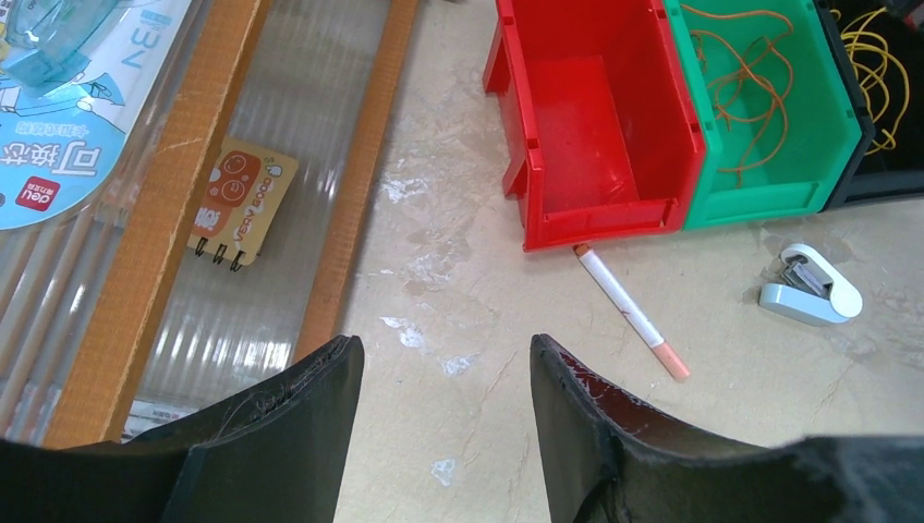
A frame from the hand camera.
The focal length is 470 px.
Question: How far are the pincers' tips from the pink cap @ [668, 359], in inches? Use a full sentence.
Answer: The distance from the fingertips to the pink cap @ [668, 359] is 9.9in.

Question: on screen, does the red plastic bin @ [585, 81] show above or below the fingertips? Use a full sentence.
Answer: In the frame, the red plastic bin @ [585, 81] is above the fingertips.

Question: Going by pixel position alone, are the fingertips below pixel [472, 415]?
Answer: No.

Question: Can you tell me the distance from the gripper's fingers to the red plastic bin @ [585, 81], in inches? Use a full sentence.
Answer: Distance from the claw tips to the red plastic bin @ [585, 81] is estimated at 12.8in.

